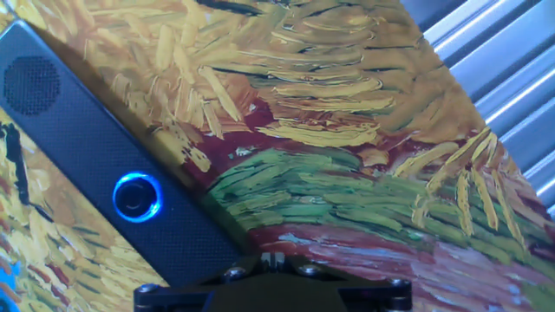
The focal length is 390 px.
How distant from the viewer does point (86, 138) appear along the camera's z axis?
0.943 ft

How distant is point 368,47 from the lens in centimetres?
34.3

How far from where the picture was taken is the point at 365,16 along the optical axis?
343 millimetres

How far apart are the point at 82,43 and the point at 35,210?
150 mm

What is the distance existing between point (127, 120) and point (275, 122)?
128mm

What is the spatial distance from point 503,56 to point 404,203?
15.5 cm

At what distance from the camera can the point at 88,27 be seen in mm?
342

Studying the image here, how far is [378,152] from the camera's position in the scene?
0.343 metres

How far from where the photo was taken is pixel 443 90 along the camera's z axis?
0.344 metres

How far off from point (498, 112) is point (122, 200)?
0.319 metres

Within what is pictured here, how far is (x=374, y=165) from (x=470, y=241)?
0.350 feet

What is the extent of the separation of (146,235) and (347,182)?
17.0 centimetres

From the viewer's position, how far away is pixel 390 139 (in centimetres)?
34.4

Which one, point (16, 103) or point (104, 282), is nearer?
point (16, 103)

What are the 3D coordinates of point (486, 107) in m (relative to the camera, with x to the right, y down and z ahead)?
(0.180, -0.039, 0.345)

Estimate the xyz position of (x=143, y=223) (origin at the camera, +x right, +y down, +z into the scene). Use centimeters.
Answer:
(-10.1, 5.2, 28.9)

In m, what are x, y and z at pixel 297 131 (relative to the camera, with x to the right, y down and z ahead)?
(0.015, -0.018, 0.343)

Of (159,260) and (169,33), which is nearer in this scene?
(159,260)

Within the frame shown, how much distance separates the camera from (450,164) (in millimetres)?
344

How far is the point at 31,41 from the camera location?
286mm

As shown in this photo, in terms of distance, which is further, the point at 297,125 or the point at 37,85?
the point at 297,125
